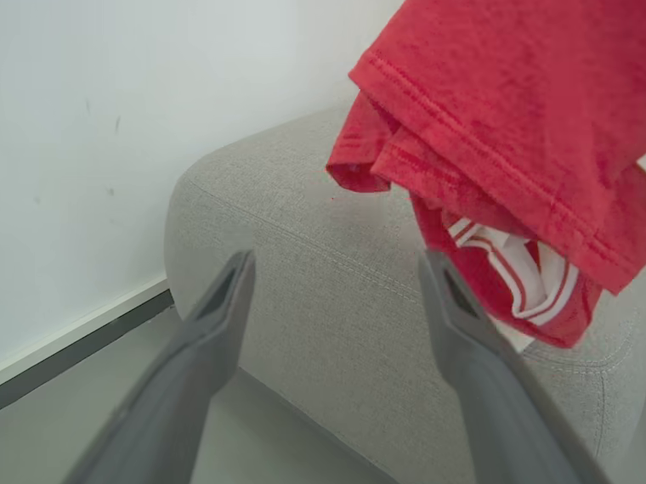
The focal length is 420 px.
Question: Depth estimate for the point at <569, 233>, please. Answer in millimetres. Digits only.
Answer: 209

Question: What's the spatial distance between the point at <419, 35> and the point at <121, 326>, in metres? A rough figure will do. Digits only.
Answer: 0.67

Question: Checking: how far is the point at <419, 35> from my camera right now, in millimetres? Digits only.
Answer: 209

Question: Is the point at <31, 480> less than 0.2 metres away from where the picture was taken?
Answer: Nope

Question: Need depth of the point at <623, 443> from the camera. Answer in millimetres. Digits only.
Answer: 330

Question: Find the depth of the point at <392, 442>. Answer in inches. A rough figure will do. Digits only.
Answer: 16

